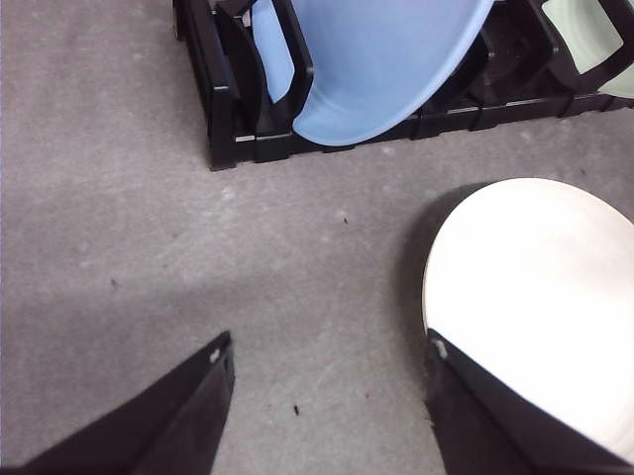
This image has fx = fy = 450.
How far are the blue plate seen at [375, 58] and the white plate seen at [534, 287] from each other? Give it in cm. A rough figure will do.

19 cm

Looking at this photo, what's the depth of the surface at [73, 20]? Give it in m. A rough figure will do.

0.31 m

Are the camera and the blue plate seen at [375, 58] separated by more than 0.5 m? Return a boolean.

false

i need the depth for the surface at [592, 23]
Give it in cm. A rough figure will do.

38 cm

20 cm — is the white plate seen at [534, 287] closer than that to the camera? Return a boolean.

false

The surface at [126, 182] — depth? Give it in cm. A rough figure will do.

28 cm

